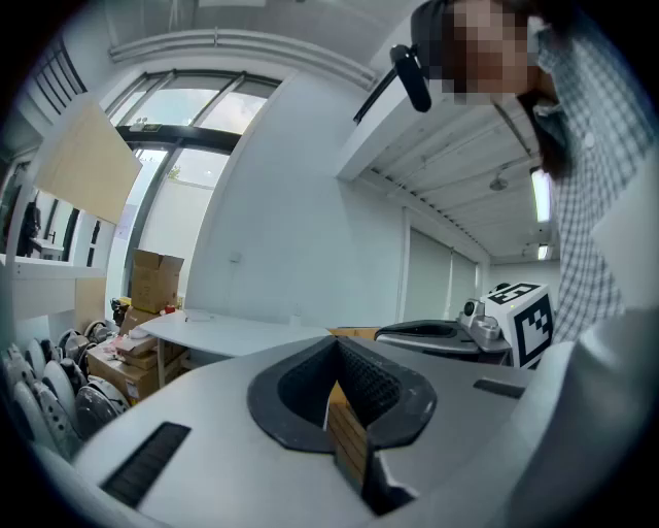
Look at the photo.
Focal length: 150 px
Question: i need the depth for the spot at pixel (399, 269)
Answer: 1.94 m

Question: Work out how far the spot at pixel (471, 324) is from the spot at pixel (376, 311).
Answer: 1.72 m

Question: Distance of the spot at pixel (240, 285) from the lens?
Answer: 1.21 m

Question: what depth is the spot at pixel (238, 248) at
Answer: 1.22 m

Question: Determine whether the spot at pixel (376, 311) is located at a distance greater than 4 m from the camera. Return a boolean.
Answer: False

